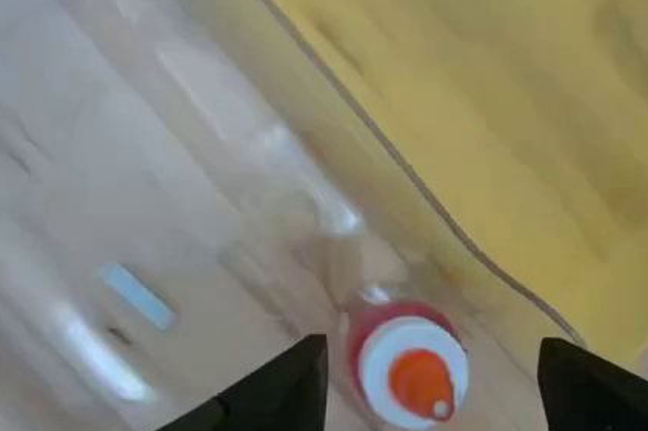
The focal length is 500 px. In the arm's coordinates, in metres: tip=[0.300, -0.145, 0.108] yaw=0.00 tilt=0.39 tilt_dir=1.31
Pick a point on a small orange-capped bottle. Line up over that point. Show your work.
Small orange-capped bottle: at (411, 367)
Spot straight below the gripper: (426, 348)
Offset right in the image ≈ -0.004 m
Offset up in the image ≈ -0.004 m
Image right, in the arm's axes = (cos(yaw), sin(yaw)) = (cos(0.00), sin(0.00)) = (1.000, 0.000)
Image up, in the arm's axes = (-sin(yaw), cos(yaw)) = (0.000, 1.000)
Move = offset right * image right + offset up * image up = -0.004 * (1.000, 0.000) + (-0.004) * (0.000, 1.000) = (-0.004, -0.004) m
Target = tip + move = (0.300, -0.145) + (-0.004, -0.004) = (0.296, -0.149) m
Distance to move = sqrt((-0.004)^2 + (-0.004)^2) = 0.006 m
Lined up before moving (within 0.02 m)? 0.006 < 0.02, so yes
